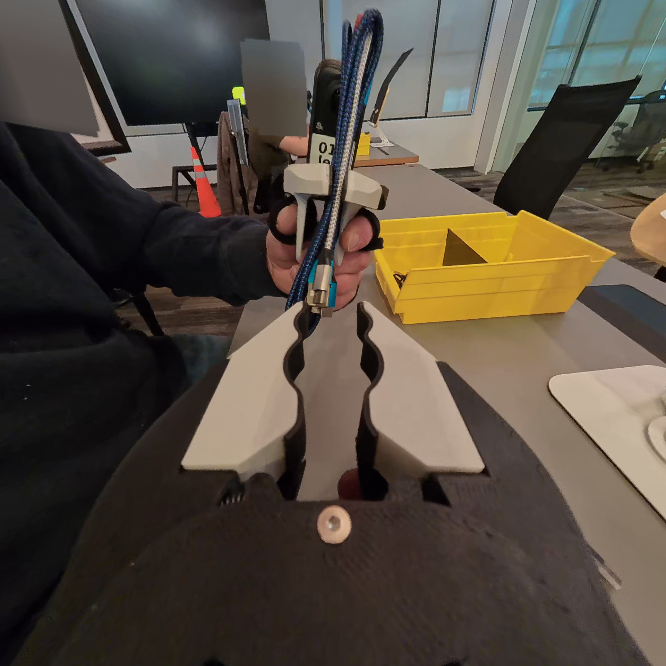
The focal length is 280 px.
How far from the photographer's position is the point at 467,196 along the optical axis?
106.4 cm

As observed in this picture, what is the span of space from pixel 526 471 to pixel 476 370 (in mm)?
332

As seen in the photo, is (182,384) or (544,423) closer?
(544,423)

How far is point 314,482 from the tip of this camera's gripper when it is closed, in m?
0.191

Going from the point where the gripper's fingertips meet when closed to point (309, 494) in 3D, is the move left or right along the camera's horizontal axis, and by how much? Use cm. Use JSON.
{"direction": "left", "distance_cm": 2.2}

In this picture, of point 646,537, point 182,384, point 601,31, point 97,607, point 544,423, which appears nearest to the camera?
point 97,607

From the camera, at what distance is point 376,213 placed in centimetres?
93.9

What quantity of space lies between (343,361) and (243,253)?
18.8cm

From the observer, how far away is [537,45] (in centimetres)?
365.9

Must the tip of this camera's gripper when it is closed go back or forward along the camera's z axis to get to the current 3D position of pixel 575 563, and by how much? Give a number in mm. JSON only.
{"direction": "back", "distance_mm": 104}

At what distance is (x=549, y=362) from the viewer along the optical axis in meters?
0.367

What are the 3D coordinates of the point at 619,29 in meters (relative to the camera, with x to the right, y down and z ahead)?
(3.819, -4.051, 3.727)

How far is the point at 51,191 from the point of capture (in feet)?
0.904

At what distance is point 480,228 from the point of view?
54.9 cm

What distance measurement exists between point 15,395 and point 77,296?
10.2 cm

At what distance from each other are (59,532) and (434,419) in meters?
0.286

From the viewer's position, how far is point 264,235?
0.316 metres

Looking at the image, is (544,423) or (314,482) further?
(544,423)

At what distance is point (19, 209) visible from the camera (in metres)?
0.223

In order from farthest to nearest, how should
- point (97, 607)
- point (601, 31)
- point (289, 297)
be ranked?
point (601, 31) > point (289, 297) > point (97, 607)

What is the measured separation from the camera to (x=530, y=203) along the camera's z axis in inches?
42.67

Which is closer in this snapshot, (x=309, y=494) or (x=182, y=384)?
(x=309, y=494)

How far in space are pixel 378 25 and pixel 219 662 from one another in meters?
0.218

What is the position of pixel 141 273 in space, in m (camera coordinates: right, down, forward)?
(-0.252, -0.078, 0.368)

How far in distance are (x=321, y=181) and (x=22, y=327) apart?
0.255 metres

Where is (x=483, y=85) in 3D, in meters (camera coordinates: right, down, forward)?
(2.224, -3.664, 4.143)

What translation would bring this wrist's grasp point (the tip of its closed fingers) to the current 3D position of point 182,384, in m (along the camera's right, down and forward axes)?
(-0.198, 0.083, 0.216)
